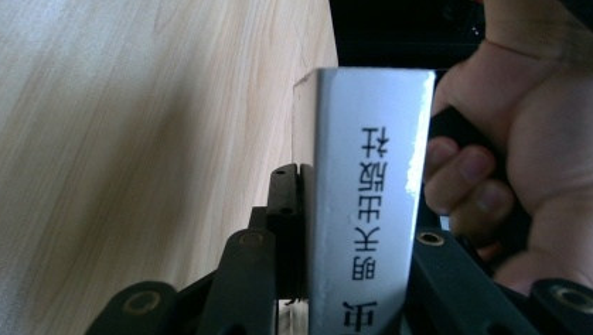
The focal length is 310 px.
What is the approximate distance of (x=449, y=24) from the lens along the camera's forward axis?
1.30m

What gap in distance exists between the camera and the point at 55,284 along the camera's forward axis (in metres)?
0.13

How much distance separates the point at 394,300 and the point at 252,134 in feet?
0.81

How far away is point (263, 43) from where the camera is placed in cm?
28.9

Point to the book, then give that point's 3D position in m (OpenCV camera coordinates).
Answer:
[371,195], at (0.014, 0.005, 0.056)

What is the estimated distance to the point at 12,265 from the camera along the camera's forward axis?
0.361ft

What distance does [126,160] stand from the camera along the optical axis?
15.3 cm

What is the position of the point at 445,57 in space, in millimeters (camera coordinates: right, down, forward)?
(653, -485, 1348)

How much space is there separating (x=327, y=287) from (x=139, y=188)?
138mm

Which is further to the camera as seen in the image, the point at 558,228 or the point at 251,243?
the point at 558,228

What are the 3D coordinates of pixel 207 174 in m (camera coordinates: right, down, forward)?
(-0.066, 0.005, 0.228)

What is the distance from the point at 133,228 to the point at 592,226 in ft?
0.64

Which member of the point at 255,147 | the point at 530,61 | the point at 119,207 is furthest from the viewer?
the point at 255,147

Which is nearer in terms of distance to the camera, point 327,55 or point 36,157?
point 36,157

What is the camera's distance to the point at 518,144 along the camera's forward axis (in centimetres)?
12.4

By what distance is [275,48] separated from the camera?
12.53 inches

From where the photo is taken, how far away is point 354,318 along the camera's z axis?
0.205ft

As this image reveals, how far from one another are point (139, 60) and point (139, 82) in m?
0.01
